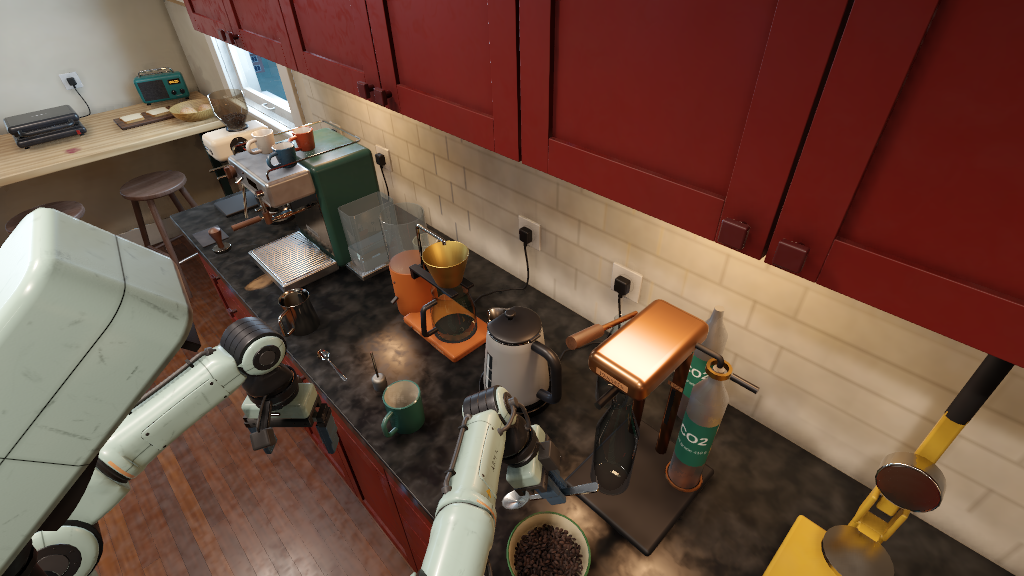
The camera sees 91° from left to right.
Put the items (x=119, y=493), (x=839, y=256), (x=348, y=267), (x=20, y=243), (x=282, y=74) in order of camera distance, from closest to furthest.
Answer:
(x=20, y=243), (x=839, y=256), (x=119, y=493), (x=348, y=267), (x=282, y=74)

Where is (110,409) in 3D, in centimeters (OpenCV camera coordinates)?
(-23.4, 7.1, 29.3)

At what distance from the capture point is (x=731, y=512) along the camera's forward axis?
3.175 feet

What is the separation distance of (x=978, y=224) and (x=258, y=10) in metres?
1.52

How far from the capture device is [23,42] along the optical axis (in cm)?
266.7

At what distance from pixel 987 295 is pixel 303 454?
226.9 cm

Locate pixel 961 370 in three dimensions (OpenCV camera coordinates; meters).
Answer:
(0.704, 0.129, 0.786)

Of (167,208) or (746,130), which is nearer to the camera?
(746,130)

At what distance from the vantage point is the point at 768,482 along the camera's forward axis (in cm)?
101.4

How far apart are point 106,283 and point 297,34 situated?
112.7 cm

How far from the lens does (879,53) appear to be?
1.386 feet

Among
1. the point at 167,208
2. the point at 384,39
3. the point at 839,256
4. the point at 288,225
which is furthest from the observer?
the point at 167,208

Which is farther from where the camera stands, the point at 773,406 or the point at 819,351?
the point at 773,406

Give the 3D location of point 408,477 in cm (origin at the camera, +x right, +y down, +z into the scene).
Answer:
(-21.5, 39.4, 104.5)

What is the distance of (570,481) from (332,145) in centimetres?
117.1

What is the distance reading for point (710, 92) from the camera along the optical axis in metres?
0.55

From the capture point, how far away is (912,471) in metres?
0.69

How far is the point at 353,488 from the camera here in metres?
1.85

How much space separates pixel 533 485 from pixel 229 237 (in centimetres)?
155.2

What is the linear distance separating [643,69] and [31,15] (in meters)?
3.58

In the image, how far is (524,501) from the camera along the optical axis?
2.887ft

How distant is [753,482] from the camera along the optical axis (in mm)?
1015
